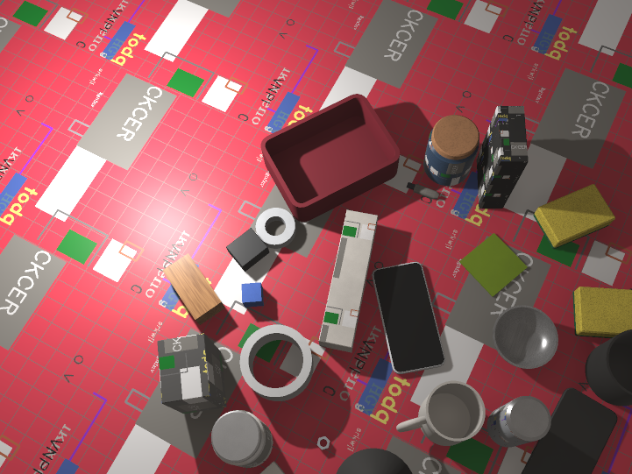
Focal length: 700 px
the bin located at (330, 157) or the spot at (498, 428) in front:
The spot at (498, 428)
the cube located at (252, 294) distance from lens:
102 cm
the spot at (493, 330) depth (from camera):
99 cm
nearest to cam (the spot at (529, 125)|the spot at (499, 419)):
The spot at (499, 419)
